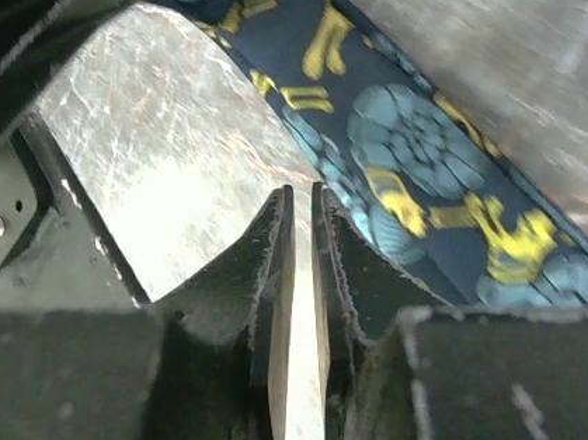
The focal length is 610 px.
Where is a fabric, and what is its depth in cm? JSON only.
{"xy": [449, 210], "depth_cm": 16.9}
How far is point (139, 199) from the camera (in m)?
0.258
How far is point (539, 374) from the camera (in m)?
0.032
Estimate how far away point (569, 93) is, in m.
0.165
